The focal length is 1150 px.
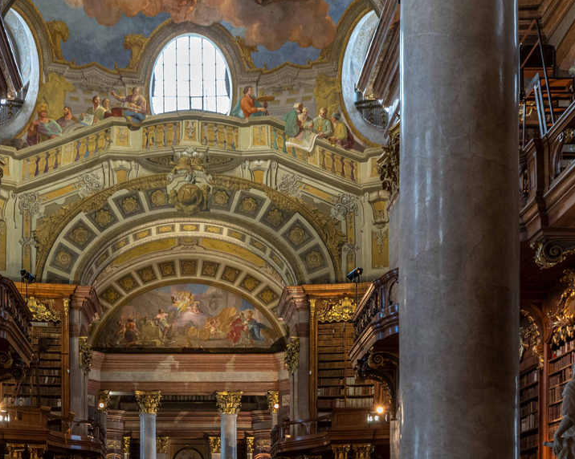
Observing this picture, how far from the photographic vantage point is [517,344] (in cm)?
571

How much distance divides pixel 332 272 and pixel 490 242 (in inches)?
812

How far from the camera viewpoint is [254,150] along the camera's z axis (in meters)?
25.6

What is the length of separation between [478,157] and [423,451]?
1.46m

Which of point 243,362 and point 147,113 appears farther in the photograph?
point 243,362

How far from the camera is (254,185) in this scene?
26.2 meters

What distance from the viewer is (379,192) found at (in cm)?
2502

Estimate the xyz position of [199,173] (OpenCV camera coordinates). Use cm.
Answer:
(-199, -126, 2588)

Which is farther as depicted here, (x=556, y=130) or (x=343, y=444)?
(x=343, y=444)

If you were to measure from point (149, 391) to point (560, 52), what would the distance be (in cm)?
2343

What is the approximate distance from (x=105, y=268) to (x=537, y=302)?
18043 millimetres

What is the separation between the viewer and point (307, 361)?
26.7 m

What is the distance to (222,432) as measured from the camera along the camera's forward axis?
35837mm

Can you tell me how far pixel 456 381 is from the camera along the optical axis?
217 inches

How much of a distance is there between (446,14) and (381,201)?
19278 millimetres

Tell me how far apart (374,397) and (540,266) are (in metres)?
14.3

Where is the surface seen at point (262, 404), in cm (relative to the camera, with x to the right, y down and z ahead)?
(-90, 626, 4098)

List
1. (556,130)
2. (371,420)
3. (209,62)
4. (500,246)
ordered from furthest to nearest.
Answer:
1. (209,62)
2. (371,420)
3. (556,130)
4. (500,246)

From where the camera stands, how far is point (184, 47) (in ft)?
87.0

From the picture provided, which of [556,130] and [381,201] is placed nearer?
[556,130]

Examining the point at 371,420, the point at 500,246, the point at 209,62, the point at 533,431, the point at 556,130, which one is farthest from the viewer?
the point at 209,62

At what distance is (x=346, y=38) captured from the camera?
24.8 meters

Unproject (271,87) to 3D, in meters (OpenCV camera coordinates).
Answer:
(-0.36, -3.18, 25.74)
